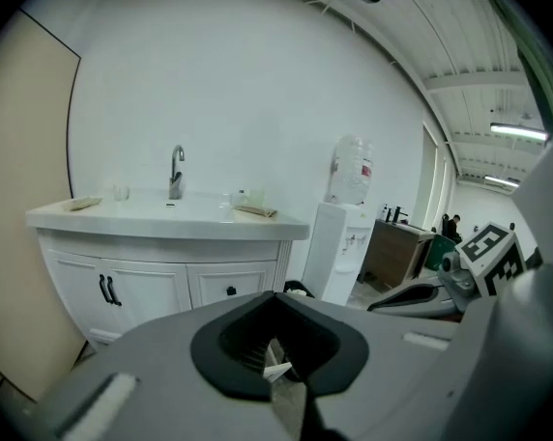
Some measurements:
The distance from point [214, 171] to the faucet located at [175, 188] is 8.6 inches.
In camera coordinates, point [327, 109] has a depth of 33.3 inches.
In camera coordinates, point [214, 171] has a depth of 28.4 inches.
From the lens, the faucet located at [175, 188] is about 23.9 inches away.
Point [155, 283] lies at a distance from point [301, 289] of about 36.1 inches.
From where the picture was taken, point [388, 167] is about 47.5 inches away.
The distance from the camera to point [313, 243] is 41.0 inches.
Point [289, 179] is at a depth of 35.0 inches.
